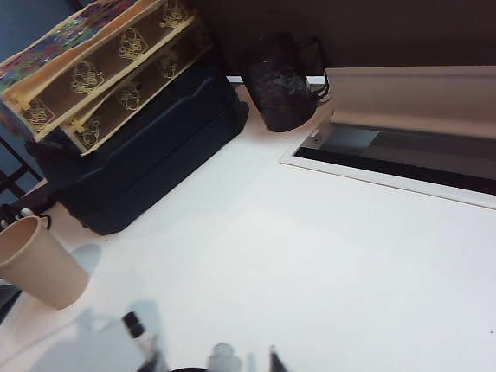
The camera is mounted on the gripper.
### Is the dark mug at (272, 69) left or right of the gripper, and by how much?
2.5cm to the right.

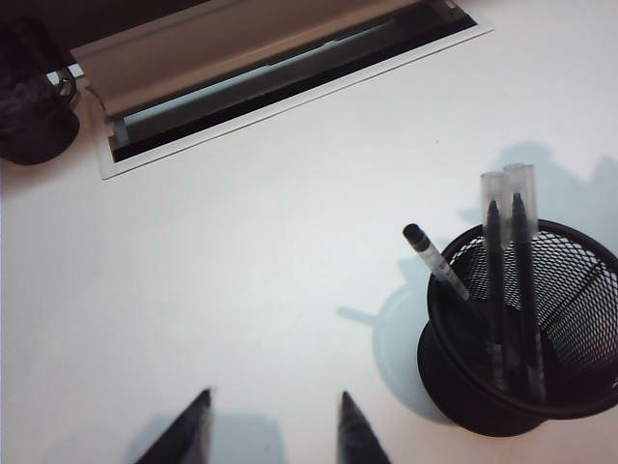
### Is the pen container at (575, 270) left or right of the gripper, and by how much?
13.4cm to the right.

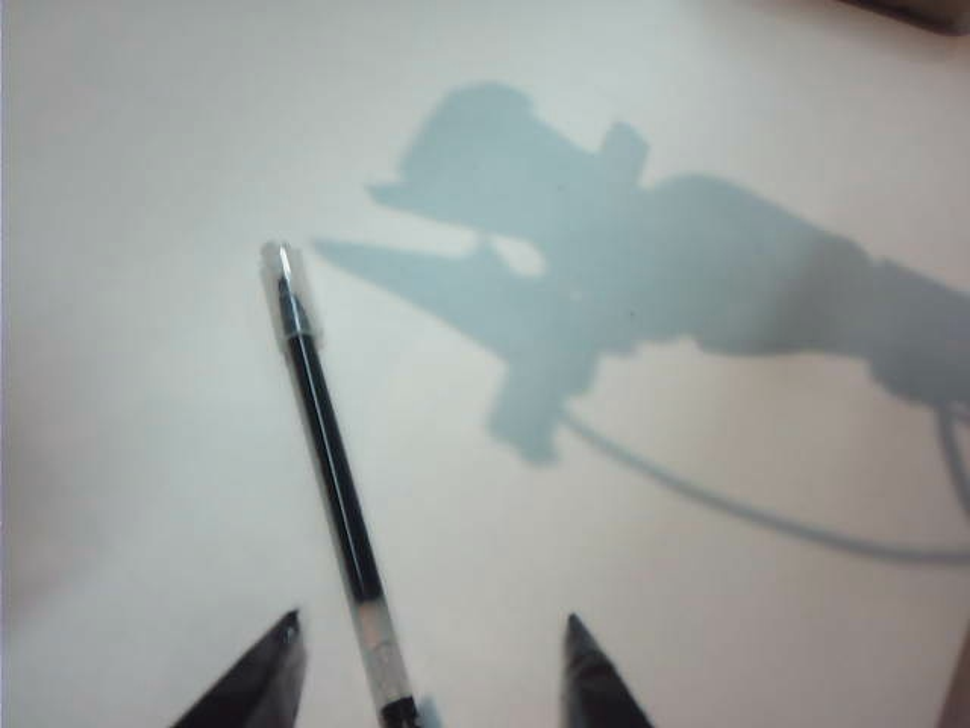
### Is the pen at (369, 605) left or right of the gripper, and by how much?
2.3cm to the left.

